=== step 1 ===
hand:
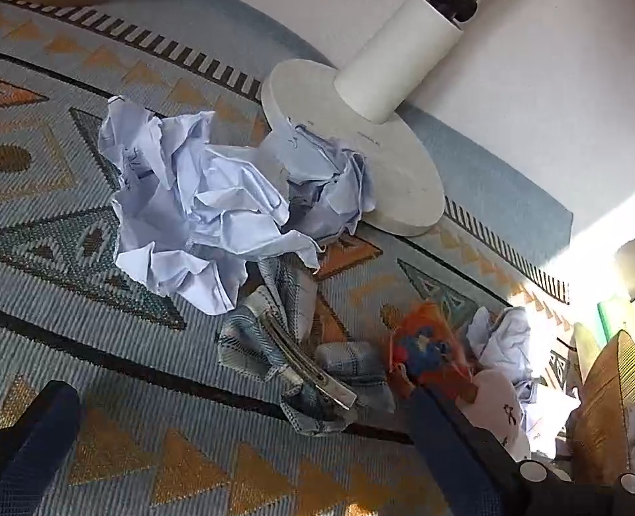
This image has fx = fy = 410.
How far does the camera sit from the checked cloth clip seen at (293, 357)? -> Looking through the camera, the checked cloth clip seen at (293, 357) is about 0.144 m away.
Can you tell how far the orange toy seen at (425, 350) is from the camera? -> The z-distance from the camera to the orange toy seen at (425, 350) is 0.186 m.
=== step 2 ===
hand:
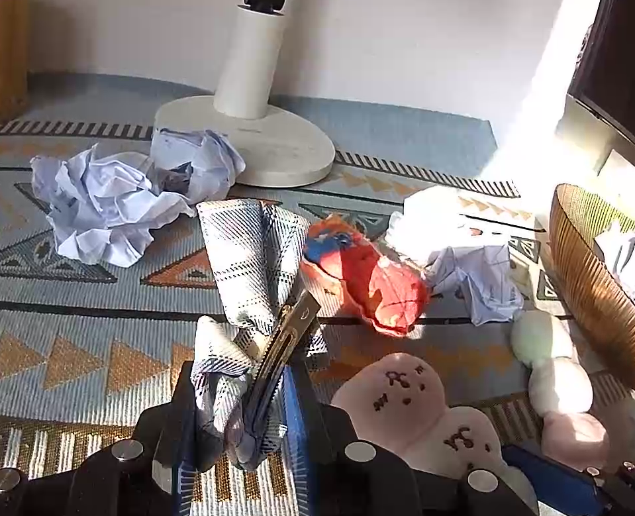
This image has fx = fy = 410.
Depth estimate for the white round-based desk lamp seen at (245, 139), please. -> From the lens, the white round-based desk lamp seen at (245, 139) is about 0.313 m away.
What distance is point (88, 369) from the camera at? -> The depth of point (88, 369) is 0.141 m.
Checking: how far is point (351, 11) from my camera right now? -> The depth of point (351, 11) is 0.377 m.
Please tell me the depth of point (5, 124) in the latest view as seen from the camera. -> The picture puts point (5, 124) in the latest view at a depth of 0.262 m.
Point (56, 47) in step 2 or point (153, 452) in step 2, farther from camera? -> Of point (56, 47) in step 2 and point (153, 452) in step 2, the one with the larger depth is point (56, 47) in step 2.
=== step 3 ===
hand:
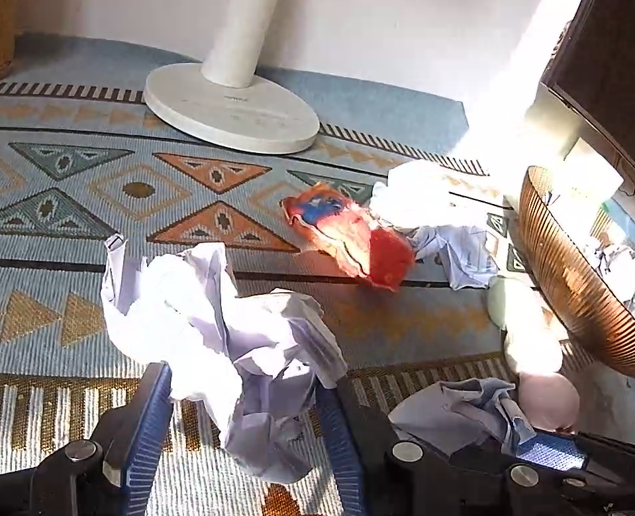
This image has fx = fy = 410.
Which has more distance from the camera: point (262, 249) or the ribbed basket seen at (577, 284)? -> Measured from the camera, the farther of the ribbed basket seen at (577, 284) and point (262, 249) is the ribbed basket seen at (577, 284).
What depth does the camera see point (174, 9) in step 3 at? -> Point (174, 9) in step 3 appears at a camera distance of 0.337 m.
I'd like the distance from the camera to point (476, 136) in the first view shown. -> Relative to the camera, point (476, 136) in the first view shown sits at a depth of 0.390 m.
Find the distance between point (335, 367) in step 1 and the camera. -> Measured from the camera, point (335, 367) in step 1 is 0.158 m away.
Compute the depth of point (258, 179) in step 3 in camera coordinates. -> Looking through the camera, point (258, 179) in step 3 is about 0.275 m away.
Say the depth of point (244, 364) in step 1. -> The distance from the camera to point (244, 364) in step 1 is 0.135 m.
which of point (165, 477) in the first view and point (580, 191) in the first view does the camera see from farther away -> Checking point (165, 477) in the first view against point (580, 191) in the first view, the farther from the camera turns out to be point (580, 191) in the first view.
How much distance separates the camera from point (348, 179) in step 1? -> From the lens, point (348, 179) in step 1 is about 0.172 m away.
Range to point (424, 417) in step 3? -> From the look of it, point (424, 417) in step 3 is 0.151 m from the camera.
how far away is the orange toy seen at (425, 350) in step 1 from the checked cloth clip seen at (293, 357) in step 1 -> Going straight from the checked cloth clip seen at (293, 357) in step 1 to the orange toy seen at (425, 350) in step 1 covers 0.074 m.
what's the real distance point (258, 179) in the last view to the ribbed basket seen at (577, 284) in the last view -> As the crow flies, point (258, 179) in the last view to the ribbed basket seen at (577, 284) in the last view is 0.250 m.
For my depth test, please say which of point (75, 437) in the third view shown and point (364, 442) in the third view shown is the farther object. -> Between point (364, 442) in the third view shown and point (75, 437) in the third view shown, the one that lies farther from the camera is point (75, 437) in the third view shown.
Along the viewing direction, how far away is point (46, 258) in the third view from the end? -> Looking through the camera, point (46, 258) in the third view from the end is about 0.118 m away.
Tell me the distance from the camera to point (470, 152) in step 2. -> In camera coordinates, point (470, 152) in step 2 has a depth of 0.484 m.
